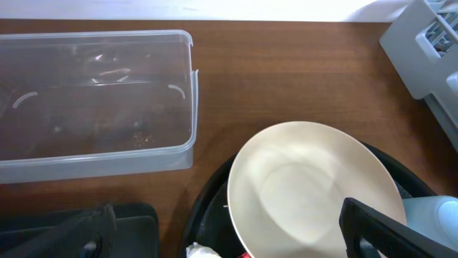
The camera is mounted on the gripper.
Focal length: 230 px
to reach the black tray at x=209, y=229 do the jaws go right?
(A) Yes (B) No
B

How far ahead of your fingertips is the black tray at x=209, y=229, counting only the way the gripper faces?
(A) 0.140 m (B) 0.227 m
A

